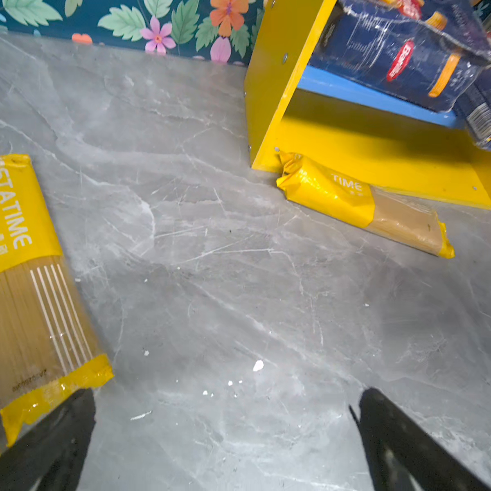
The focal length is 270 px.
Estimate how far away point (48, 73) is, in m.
0.412
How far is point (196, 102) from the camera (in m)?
0.466
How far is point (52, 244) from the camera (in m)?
0.280
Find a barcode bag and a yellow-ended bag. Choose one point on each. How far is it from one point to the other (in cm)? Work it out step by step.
Barcode bag: pixel (47, 359), depth ~ 23.1 cm
Yellow-ended bag: pixel (314, 186), depth ~ 38.9 cm
Difference across the image ~ 32.2 cm
Depth difference = 38.9 - 23.1 = 15.8 cm
Straight-line distance = sqrt(difference across the image**2 + depth difference**2) = sqrt(32.2**2 + 15.8**2) = 35.9 cm
